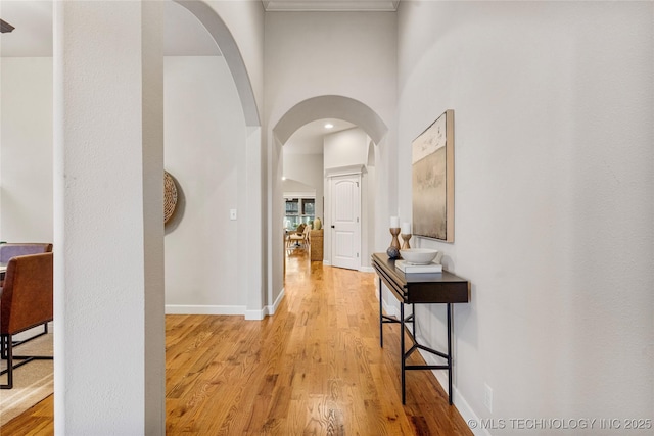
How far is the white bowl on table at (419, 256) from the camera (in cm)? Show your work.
Edge pixels: (399, 252), (438, 253)
Actual size ≈ 25.4 cm
Size in the image = sqrt((438 - 399)^2 + (253 - 252)^2) = 39 px
Focal length ≈ 290 px
Depth = focal length * actual size / size in the image = 290 * 25.4 / 39 = 188.9 cm
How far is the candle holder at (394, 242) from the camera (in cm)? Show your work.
Edge pixels: (395, 227), (392, 259)
Actual size ≈ 29.6 cm
Size in the image = sqrt((395 - 392)^2 + (259 - 227)^2) = 32 px
Depth = focal length * actual size / size in the image = 290 * 29.6 / 32 = 268.2 cm
